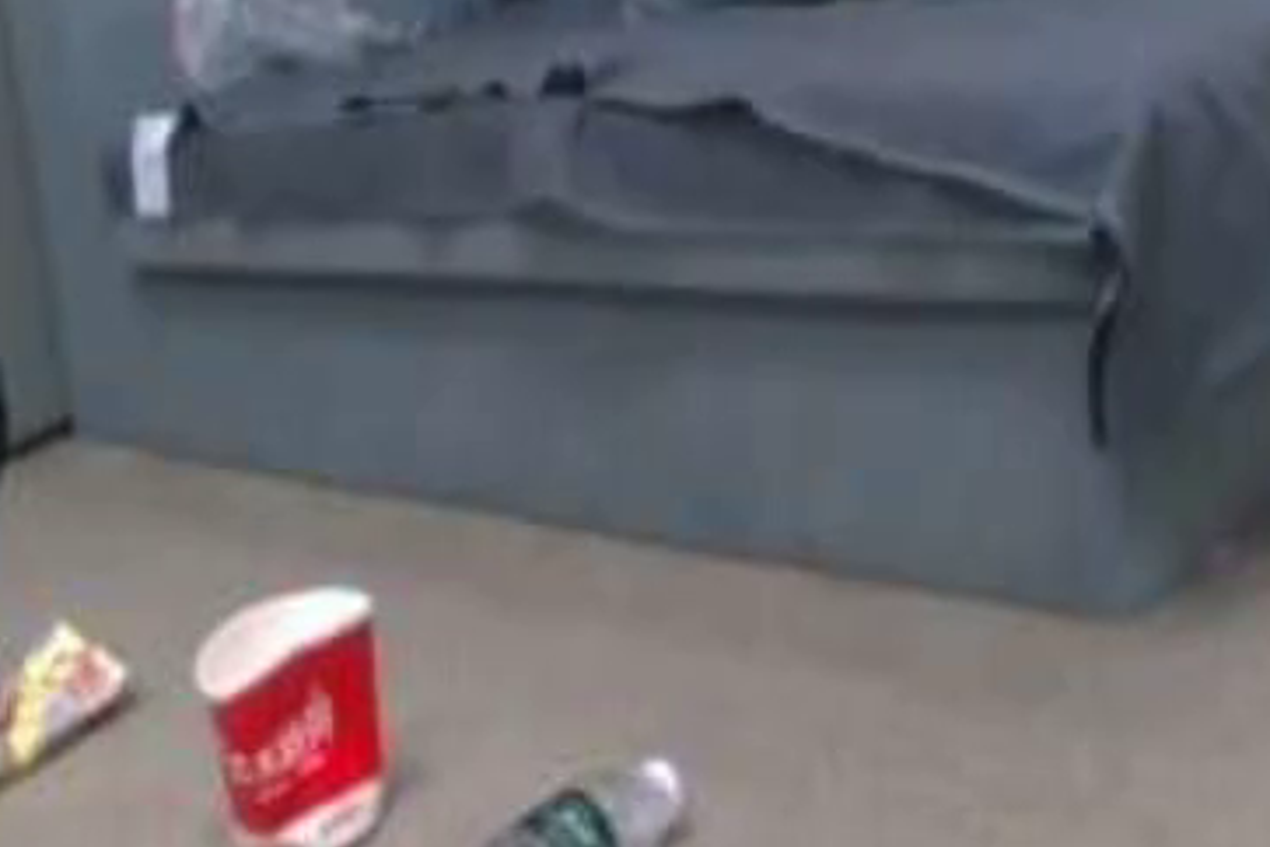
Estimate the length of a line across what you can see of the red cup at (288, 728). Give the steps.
True size: about 10.0 cm
Opposite edges: (219, 736), (379, 718)
Apparent size = sqrt((379 - 219)^2 + (736 - 718)^2) = 161 px
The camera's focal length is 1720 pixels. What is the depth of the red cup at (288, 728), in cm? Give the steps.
Depth = focal length * true size / apparent size = 1720 * 10.0 / 161 = 106.8 cm
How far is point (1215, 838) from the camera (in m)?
0.872
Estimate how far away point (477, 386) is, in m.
1.522
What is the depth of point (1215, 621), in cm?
110.5
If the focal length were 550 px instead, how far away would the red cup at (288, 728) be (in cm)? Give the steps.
Depth = focal length * true size / apparent size = 550 * 10.0 / 161 = 34.2 cm
